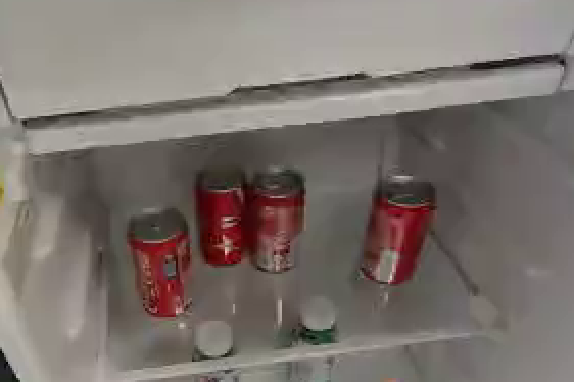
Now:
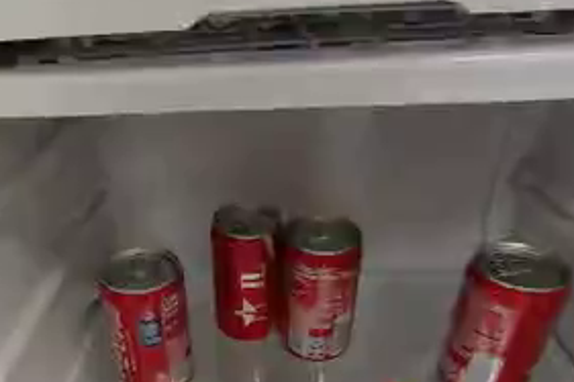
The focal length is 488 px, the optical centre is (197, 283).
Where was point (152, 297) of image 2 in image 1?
[169, 243]
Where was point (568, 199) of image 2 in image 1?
[434, 138]
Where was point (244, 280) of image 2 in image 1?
[224, 222]
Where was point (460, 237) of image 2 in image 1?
[365, 167]
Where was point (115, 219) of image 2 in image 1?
[99, 182]
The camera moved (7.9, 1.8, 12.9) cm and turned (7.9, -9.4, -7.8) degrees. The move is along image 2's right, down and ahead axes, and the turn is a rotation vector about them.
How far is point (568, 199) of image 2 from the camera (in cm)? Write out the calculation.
In image 1: (434, 138)
Lens distortion: small
Corrected for the turn = (434, 138) rotated by (-7.9, 9.4, 7.8) degrees = (549, 239)
Disparity in y = 239 − 199 = 40 px
Pixels from centre = 239 − 283 = -44 px
Depth = (focal length × move down − pixels from centre × move ahead) ÷ disparity = (488 × 1.8 − (-44) × 12.9) ÷ 40 = (878.4 − (-567.6)) ÷ 40 = 1446 ÷ 40 = 36.1 cm
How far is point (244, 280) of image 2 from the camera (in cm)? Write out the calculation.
In image 1: (224, 222)
Lens distortion: small
Corrected for the turn = (224, 222) rotated by (-7.9, 9.4, 7.8) degrees = (309, 299)
Disparity in x = 309 − 244 = 65 px
Pixels from centre = 309 − 197 = 112 px
Depth = (focal length × move right − pixels from centre × move ahead) ÷ disparity = (488 × 7.9 − 112 × 12.9) ÷ 65 = (3855.2 − 1444.8) ÷ 65 = 2410.4 ÷ 65 = 37.1 cm
